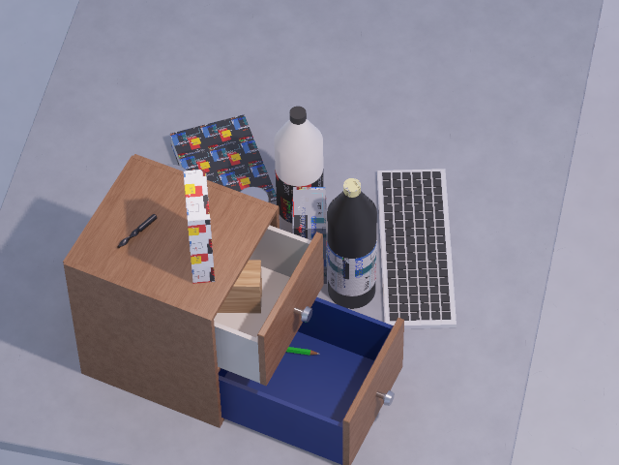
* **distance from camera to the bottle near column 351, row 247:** 4.1 m.
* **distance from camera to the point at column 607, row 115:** 5.7 m.
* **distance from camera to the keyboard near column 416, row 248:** 4.3 m.
